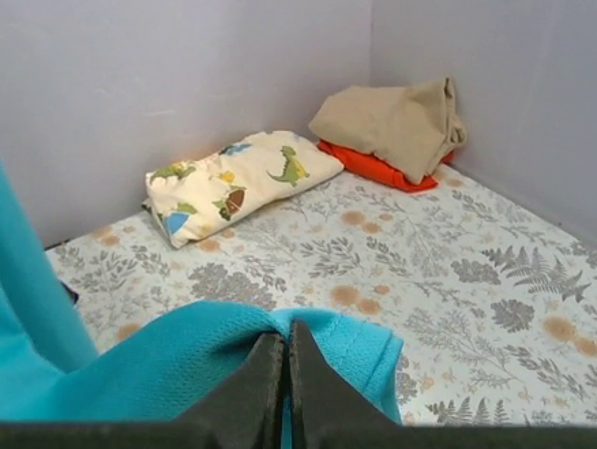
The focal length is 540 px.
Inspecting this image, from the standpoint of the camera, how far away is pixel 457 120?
3.251 feet

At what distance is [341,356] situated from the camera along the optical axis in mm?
149

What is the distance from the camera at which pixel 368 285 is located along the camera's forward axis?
0.774 m

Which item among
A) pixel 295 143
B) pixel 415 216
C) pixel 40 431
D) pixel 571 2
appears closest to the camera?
pixel 40 431

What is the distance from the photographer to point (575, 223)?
2.813ft

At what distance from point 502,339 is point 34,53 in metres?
0.753

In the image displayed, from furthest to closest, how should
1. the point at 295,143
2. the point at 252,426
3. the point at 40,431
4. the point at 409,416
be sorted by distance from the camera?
the point at 295,143 → the point at 409,416 → the point at 252,426 → the point at 40,431

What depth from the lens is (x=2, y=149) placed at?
80.3cm

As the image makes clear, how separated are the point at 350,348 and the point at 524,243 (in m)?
0.759

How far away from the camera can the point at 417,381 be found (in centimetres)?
64.0

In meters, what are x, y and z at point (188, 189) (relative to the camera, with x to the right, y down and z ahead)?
(-0.181, -0.058, 0.888)

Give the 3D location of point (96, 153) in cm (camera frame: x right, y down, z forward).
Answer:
(-33.6, -11.7, 89.3)

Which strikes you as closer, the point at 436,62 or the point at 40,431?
the point at 40,431

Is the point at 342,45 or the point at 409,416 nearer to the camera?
the point at 409,416

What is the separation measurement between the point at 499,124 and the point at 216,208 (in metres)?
0.501

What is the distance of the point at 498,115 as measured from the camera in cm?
92.5

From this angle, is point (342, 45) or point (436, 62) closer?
point (436, 62)

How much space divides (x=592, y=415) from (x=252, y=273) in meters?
0.477

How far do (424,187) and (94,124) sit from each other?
566mm

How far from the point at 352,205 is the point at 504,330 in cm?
34.1

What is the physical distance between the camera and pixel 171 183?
905 millimetres

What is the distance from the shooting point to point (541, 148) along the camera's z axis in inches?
34.37

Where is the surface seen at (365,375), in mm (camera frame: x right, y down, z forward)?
(19, 42, 146)
